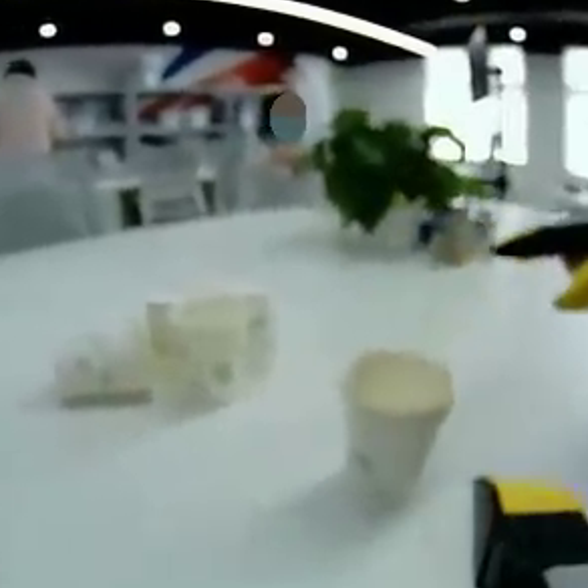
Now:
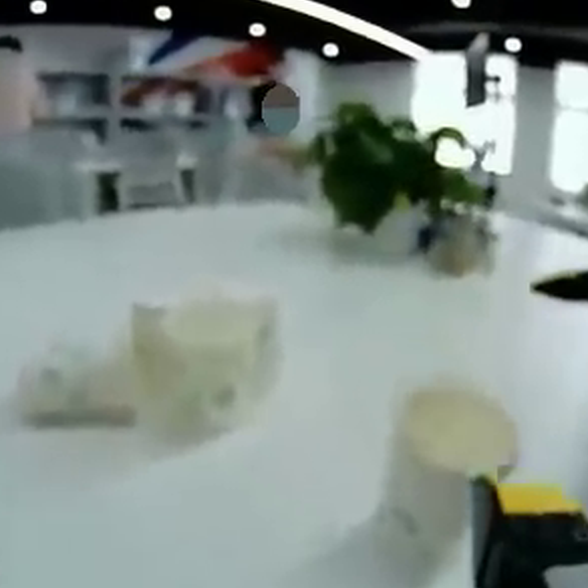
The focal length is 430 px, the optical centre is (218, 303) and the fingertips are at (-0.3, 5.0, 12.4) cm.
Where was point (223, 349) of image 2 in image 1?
[215, 332]
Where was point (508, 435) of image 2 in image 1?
[445, 383]
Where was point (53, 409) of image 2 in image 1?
[87, 391]
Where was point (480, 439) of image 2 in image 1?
[421, 388]
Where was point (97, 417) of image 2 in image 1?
[121, 397]
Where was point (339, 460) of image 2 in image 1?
[324, 424]
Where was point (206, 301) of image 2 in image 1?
[210, 297]
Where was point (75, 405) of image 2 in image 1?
[104, 388]
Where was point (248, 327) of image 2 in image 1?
[241, 315]
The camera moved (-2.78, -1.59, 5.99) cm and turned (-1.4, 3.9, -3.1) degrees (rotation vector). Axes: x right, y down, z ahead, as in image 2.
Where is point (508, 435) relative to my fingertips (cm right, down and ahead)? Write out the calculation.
Match in image 1: (445, 383)
Lens distortion: too large to triangulate
Depth by eye ≈ 17.4 cm
Right of the camera ≈ 14.7 cm
Down from the camera ≈ 6.7 cm
Offset = (right, down, depth) - fingertips = (14.7, 6.7, 17.4) - (-0.3, 5.0, 12.4) = (15.0, 1.7, 5.0) cm
Between the fingers? no
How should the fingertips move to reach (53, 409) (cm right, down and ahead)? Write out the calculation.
Match in image 1: (87, 391)
Lens distortion: too large to triangulate
Depth by eye ≈ 30.9 cm
Right of the camera ≈ -12.9 cm
Down from the camera ≈ 8.3 cm
Offset = (right, down, depth) - fingertips = (-12.9, 8.3, 30.9) - (-0.3, 5.0, 12.4) = (-12.6, 3.3, 18.5) cm
Between the fingers? no
